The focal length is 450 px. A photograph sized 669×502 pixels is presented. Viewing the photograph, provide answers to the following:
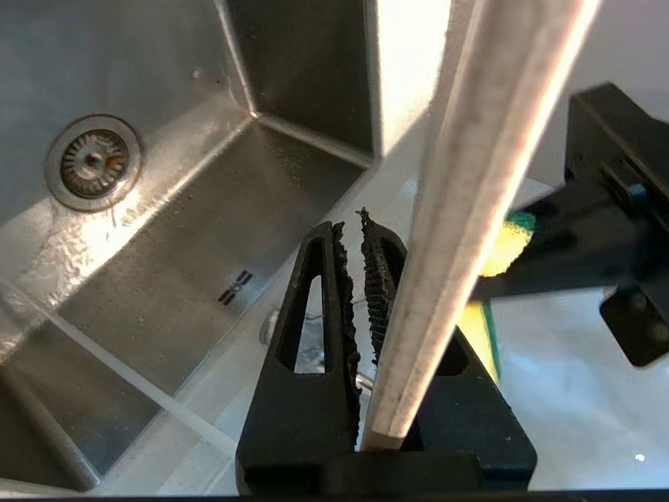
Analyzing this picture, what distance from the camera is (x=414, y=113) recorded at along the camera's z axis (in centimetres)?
62.3

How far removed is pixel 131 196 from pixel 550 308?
55.3 cm

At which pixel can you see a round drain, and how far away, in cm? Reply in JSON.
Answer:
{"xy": [93, 162], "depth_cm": 49.2}

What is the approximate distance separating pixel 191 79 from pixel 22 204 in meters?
0.245

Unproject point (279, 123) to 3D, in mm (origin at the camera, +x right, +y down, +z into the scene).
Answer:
(-82, -187, 654)

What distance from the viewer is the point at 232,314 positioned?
0.513 metres

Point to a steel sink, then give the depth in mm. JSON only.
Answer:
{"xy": [178, 265], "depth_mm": 547}

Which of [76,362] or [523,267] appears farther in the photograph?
[76,362]

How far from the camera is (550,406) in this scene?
0.524m

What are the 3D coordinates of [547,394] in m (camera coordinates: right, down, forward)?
(0.247, 0.167, 0.531)

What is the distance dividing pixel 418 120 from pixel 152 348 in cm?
46.7

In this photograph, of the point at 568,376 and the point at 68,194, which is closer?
the point at 68,194

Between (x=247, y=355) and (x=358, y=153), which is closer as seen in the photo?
(x=247, y=355)

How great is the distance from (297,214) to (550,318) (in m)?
0.350

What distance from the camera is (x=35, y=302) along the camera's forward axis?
0.496 m

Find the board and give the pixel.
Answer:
[477,173]

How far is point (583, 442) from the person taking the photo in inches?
19.66

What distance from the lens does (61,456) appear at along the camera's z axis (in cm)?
42.9

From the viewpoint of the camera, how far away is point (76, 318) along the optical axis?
20.32 inches

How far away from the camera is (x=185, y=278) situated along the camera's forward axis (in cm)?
53.8
